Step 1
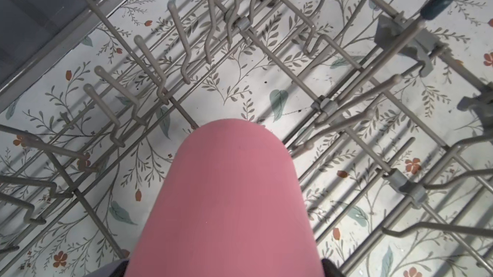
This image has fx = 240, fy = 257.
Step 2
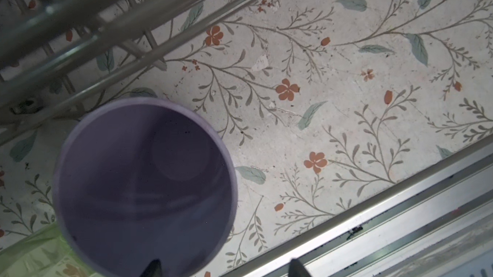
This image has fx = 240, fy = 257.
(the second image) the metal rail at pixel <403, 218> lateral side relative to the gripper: right
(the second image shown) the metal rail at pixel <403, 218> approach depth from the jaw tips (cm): 10.4
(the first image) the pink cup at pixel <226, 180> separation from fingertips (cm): 3.6
